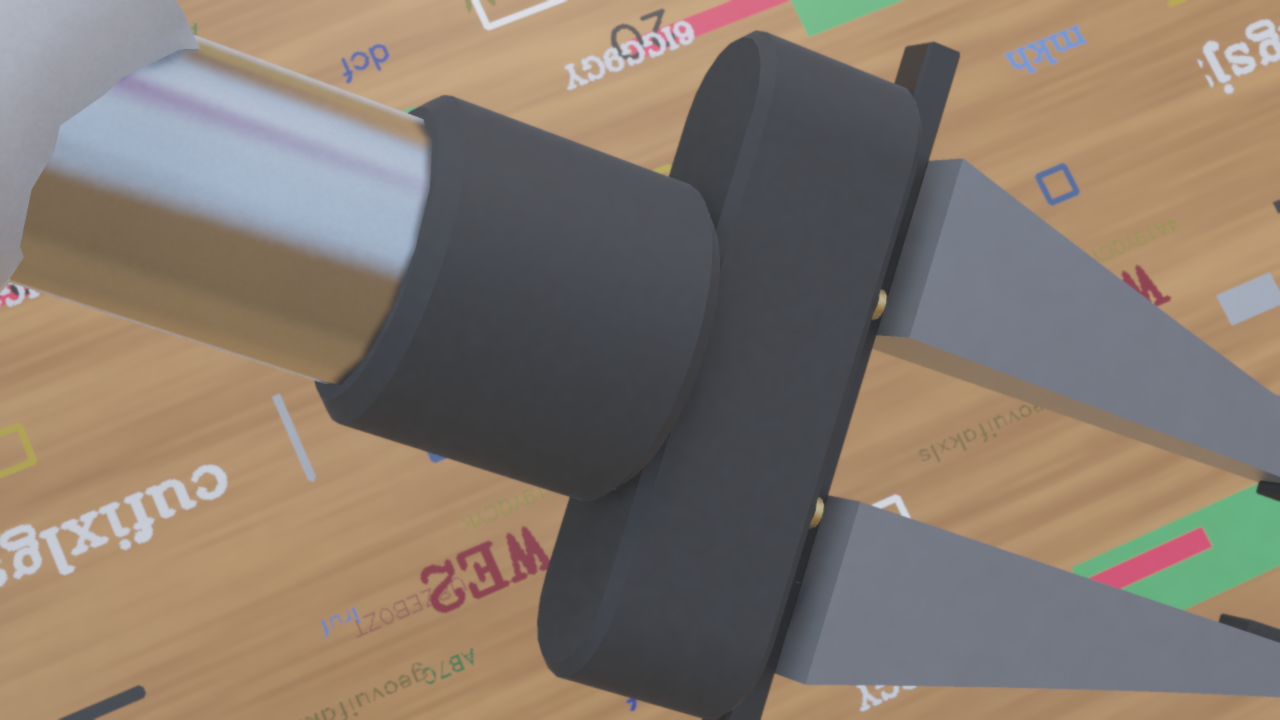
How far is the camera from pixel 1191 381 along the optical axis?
1.390ft

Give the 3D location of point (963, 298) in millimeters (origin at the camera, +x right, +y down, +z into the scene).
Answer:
(51, -10, 403)

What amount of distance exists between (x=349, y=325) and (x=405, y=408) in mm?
15

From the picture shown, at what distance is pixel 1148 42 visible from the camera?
77.2 centimetres

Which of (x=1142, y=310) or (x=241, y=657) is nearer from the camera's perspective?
(x=1142, y=310)

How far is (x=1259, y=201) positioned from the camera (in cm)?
76.2

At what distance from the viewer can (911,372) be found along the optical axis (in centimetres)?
73.5

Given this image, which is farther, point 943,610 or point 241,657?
point 241,657

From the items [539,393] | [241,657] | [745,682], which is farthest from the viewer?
[241,657]

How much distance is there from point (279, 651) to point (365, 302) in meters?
0.347

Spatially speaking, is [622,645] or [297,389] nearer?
[622,645]

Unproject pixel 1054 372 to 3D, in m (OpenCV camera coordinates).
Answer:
(0.066, 0.002, 0.411)

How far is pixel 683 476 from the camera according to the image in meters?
0.386

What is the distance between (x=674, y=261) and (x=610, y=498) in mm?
41

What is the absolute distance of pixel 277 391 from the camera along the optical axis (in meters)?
0.712

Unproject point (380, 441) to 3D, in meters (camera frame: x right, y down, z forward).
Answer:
(-0.072, 0.023, 0.712)

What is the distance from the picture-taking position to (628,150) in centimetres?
74.3

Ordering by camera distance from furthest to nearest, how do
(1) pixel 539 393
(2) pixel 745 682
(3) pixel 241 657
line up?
(3) pixel 241 657
(2) pixel 745 682
(1) pixel 539 393

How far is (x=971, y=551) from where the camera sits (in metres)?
0.406

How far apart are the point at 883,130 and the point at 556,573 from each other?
0.086 metres

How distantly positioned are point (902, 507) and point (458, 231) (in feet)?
1.254

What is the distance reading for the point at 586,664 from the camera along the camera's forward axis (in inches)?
15.24

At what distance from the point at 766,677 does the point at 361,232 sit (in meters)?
0.100
